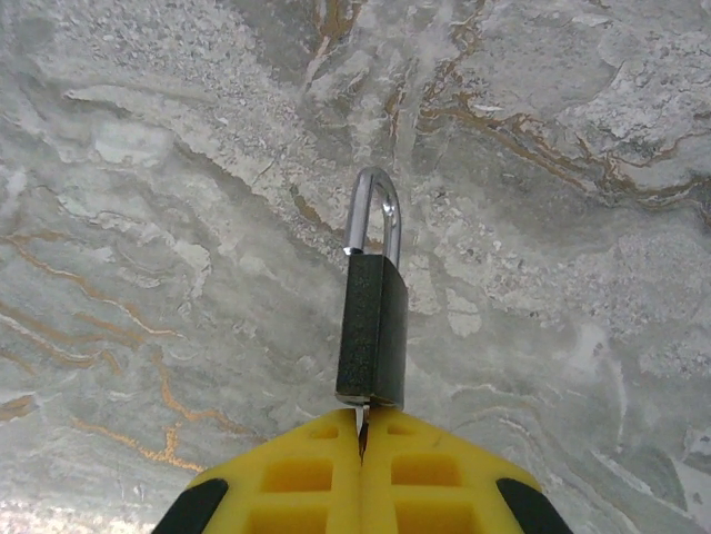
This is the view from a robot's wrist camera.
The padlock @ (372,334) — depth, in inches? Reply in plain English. The distance from the camera to the padlock @ (372,334) is 3.3 inches.
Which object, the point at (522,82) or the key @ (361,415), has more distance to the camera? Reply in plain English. Of the point at (522,82) and the key @ (361,415), the one farther from the camera is the point at (522,82).
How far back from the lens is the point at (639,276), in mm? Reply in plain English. From the viewpoint of this photo, the point at (639,276) is 156 millimeters away.
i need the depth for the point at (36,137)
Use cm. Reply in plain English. The distance from the camera to the point at (36,137) is 14.0 centimeters.
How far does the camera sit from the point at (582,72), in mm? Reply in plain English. From the viewpoint of this photo, the point at (582,72) is 164 millimeters away.
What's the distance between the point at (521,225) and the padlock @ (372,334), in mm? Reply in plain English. Going straight from the point at (521,225) to the padlock @ (372,334) covers 94 millimeters.
